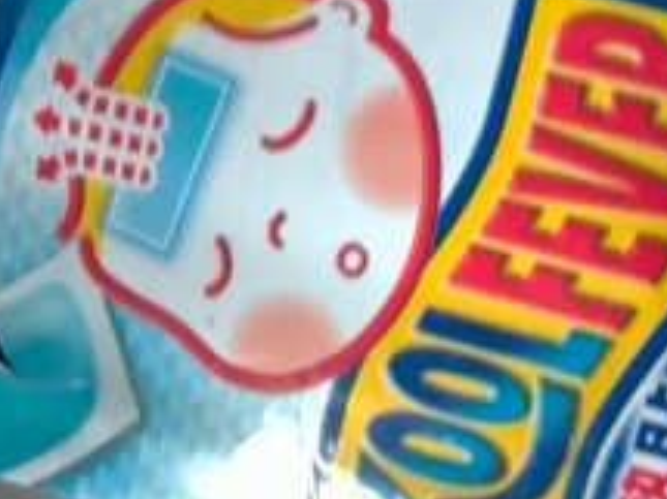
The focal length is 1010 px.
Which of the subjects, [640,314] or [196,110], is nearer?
[640,314]

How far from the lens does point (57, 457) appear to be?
0.17m

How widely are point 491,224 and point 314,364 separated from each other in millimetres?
33

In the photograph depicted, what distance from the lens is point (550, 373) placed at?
0.457 feet

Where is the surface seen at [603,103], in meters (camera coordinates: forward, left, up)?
(0.136, -0.037, 0.020)

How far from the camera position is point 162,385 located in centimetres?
16.0

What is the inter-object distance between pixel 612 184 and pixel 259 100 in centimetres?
5.3

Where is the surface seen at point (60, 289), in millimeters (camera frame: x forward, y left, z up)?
(164, 40, -6)

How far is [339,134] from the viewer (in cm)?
14.9

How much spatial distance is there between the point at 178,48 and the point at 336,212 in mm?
33

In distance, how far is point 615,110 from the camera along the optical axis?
0.444ft

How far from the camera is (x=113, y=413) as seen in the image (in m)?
0.16

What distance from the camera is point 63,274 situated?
0.538ft

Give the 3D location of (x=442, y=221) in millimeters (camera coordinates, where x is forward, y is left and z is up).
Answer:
(144, -16, 4)

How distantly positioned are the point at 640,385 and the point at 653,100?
0.130 ft

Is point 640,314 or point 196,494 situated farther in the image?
point 196,494

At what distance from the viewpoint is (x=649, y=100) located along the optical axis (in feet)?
0.44

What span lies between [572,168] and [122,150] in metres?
0.07

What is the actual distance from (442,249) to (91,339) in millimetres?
56

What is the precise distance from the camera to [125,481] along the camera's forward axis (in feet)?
0.53
